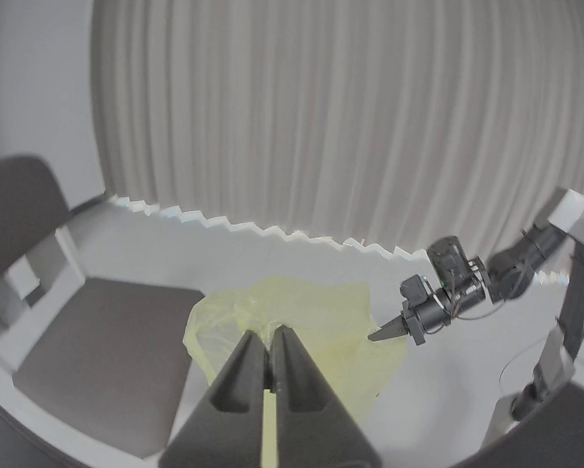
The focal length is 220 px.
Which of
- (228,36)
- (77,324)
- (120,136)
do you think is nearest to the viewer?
(77,324)

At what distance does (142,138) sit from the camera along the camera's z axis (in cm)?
133.3

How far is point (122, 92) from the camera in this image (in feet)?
3.781

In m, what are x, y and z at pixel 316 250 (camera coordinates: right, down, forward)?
(0.167, 0.111, 1.504)

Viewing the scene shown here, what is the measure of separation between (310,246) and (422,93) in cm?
119.4

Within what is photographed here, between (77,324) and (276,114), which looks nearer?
(77,324)

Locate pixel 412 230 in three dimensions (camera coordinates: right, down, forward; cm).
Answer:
(84.4, -1.4, 143.0)

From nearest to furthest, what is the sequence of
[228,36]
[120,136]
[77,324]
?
1. [77,324]
2. [228,36]
3. [120,136]

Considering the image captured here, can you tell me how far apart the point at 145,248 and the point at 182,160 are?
2.274 feet

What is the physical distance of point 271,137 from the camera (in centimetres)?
127.5

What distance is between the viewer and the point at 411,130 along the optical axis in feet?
3.664

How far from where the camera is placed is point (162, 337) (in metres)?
0.373

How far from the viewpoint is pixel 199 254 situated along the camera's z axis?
129.5cm

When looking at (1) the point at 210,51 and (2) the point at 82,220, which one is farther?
(2) the point at 82,220

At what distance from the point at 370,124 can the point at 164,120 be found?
1.410 m

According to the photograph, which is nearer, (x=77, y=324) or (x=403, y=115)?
(x=77, y=324)

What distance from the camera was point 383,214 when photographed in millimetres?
1411

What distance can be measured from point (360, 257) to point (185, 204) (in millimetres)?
1379

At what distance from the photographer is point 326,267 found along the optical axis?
135.7cm

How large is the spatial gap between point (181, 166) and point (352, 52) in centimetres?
137.2

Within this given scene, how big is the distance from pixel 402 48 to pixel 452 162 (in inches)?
28.83

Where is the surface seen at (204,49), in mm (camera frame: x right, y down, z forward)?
(-516, -1148, 993)

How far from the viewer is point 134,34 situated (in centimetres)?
91.1
